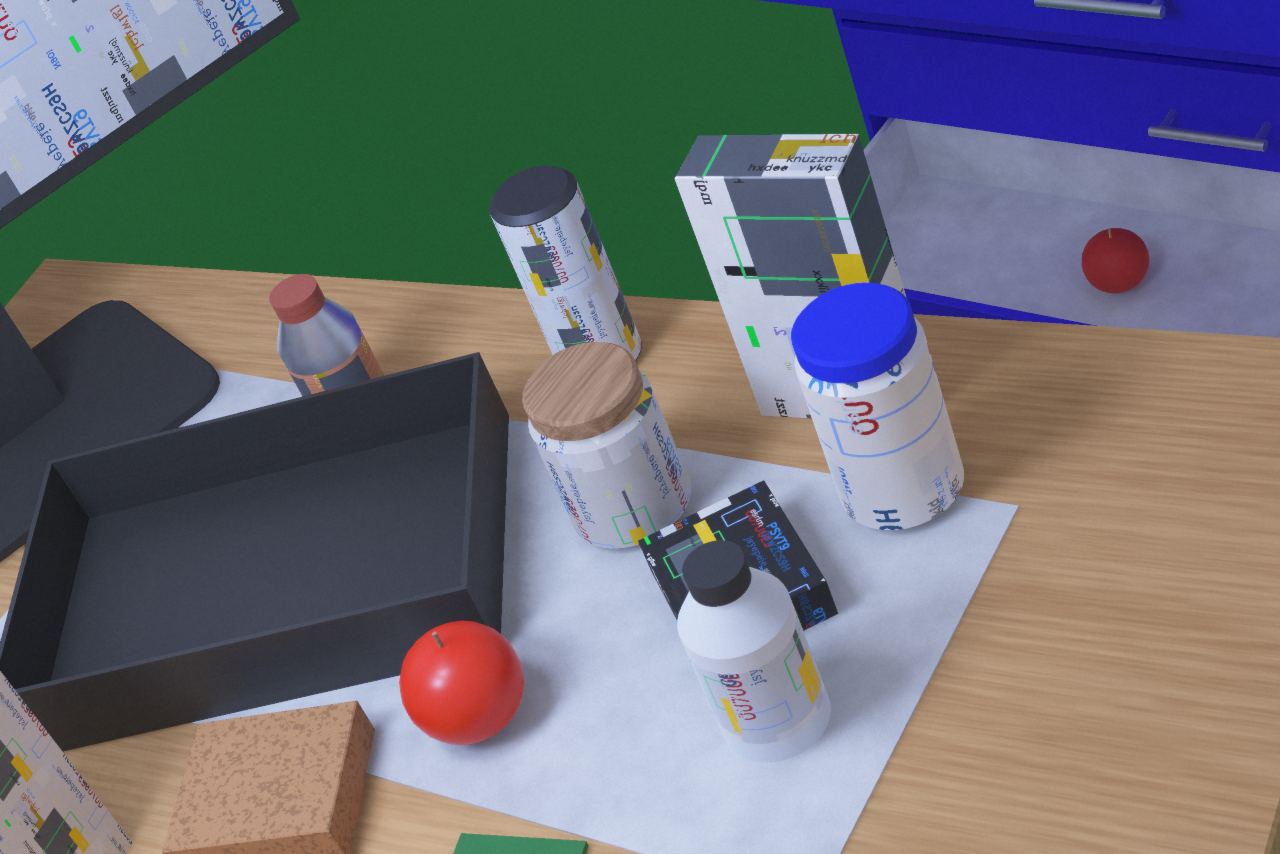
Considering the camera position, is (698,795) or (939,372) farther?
(939,372)

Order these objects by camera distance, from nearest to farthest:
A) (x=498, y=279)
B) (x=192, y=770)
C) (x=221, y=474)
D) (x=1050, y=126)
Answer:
(x=192, y=770) < (x=221, y=474) < (x=1050, y=126) < (x=498, y=279)

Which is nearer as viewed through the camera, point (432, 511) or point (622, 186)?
point (432, 511)

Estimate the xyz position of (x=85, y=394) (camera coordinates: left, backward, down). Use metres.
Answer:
(0.370, -1.449, -0.022)

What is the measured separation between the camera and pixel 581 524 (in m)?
1.195

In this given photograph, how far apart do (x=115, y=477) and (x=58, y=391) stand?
0.135 meters

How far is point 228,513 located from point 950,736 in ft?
1.634

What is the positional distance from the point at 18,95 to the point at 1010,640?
696 mm

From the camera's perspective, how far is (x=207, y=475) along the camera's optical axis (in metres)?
1.341

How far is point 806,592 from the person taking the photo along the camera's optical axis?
3.618 ft

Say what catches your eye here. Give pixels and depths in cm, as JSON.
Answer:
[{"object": "bin", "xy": [260, 554], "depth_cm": 128.8}, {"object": "box", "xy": [274, 783], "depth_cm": 111.7}]

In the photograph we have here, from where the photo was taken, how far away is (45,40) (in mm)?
1334

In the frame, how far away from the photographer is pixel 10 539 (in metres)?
1.361

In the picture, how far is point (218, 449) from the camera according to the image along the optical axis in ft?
4.351

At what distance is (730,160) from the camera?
3.708 feet

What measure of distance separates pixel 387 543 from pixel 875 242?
338 millimetres

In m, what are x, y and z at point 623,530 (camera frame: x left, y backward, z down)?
(0.009, -1.185, 0.056)

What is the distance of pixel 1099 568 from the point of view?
1.092 m
